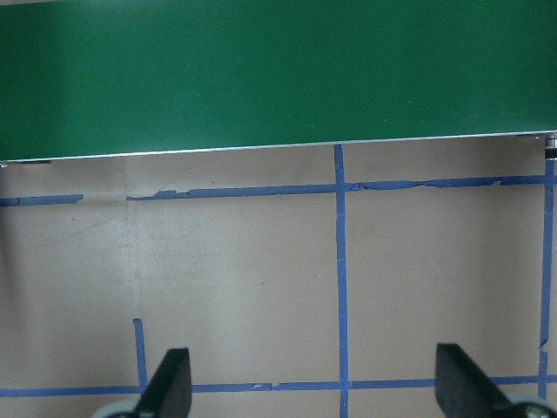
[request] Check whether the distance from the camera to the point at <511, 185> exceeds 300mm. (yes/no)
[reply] yes
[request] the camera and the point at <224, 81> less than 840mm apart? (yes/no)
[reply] yes
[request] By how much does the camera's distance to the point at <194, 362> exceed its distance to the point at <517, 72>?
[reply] 116mm
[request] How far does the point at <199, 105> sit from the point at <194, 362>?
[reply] 306mm
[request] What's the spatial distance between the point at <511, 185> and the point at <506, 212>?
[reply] 31mm
